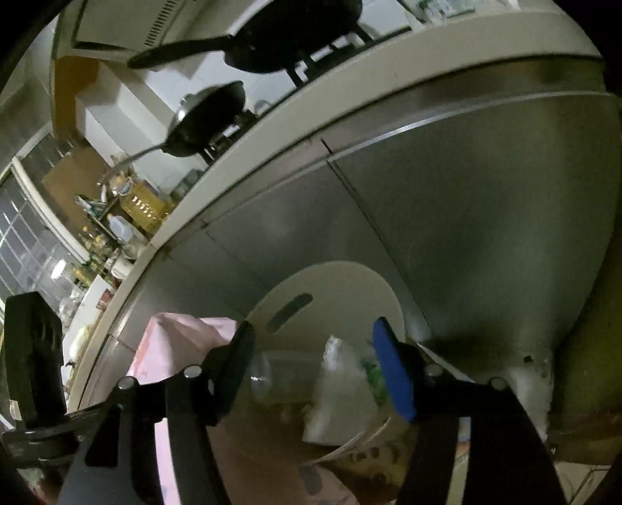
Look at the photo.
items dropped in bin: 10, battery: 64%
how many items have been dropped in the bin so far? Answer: 10 items
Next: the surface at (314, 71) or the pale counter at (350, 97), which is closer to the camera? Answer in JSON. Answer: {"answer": "pale counter at (350, 97)"}
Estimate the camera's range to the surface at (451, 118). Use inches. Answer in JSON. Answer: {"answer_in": 6.3}
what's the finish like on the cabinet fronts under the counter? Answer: smooth, brushed-metal look with thin seams
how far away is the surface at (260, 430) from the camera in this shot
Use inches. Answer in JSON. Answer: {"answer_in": 8.3}
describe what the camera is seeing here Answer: A tilted fisheye view of a kitchen with black pans on a stove, grey metallic cabinets below, and a pale bin holding trash in front of the gripper.
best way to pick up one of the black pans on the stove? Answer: grip it by its long handle
